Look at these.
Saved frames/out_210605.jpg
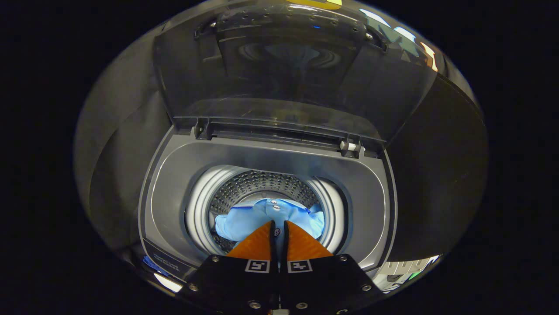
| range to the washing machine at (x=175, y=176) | 17.7 cm |
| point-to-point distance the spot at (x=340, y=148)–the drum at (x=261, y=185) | 14.1 cm |
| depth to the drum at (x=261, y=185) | 23.3 cm |
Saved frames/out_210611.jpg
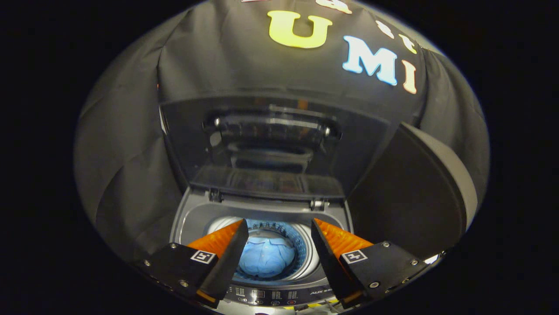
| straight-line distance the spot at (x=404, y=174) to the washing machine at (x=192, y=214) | 43.4 cm |
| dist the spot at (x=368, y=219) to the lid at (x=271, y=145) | 27.8 cm |
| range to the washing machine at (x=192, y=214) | 24.0 cm |
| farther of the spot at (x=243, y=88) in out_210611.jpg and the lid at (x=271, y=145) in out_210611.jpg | The spot at (x=243, y=88) in out_210611.jpg |
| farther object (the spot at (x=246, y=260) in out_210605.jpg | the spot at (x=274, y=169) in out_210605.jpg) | The spot at (x=274, y=169) in out_210605.jpg |
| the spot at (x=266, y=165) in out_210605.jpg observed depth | 21.4 cm |
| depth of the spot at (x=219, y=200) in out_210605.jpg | 21.4 cm |
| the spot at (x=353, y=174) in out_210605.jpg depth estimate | 20.3 cm |
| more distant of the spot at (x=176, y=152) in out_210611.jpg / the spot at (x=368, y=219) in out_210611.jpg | The spot at (x=368, y=219) in out_210611.jpg |
